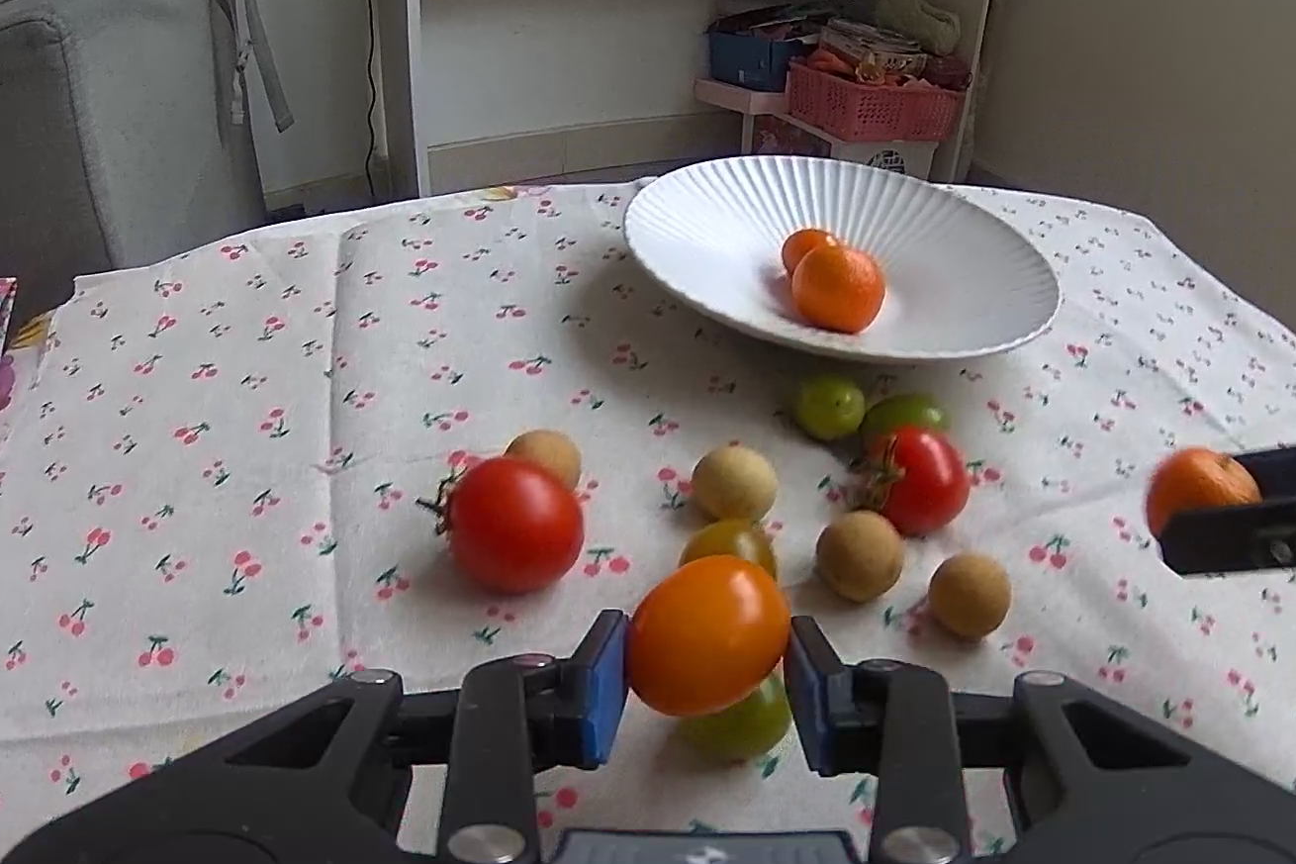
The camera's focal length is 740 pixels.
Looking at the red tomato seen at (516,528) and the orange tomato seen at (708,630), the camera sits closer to the orange tomato.
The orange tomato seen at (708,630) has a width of 1.4 in.
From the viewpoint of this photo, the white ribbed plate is 13.6 in away.
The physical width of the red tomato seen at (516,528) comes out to 1.6 in.
